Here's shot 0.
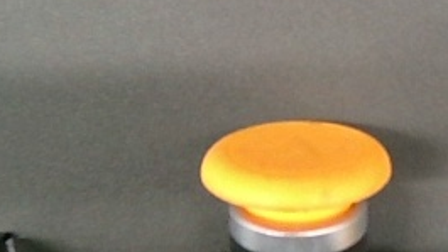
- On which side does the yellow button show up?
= right
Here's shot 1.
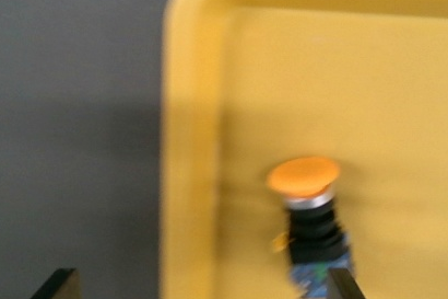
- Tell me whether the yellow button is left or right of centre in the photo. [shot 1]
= right
